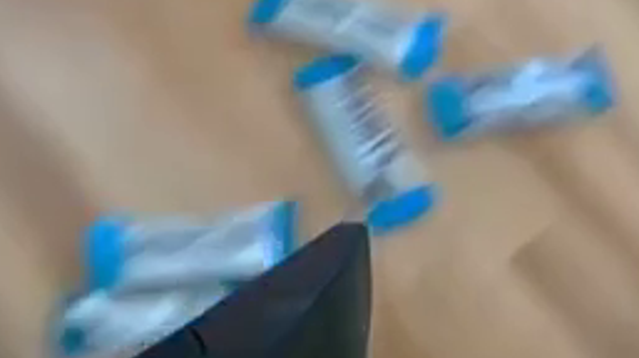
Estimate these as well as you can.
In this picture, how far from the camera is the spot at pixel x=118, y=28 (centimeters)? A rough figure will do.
45
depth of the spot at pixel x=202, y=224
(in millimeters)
411
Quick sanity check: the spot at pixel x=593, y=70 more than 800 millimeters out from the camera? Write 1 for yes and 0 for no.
0
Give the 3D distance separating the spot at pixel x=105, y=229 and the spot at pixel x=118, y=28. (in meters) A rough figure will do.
0.11
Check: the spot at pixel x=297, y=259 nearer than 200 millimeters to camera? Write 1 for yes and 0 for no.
1
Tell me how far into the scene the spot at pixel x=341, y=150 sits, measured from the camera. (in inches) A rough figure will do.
16
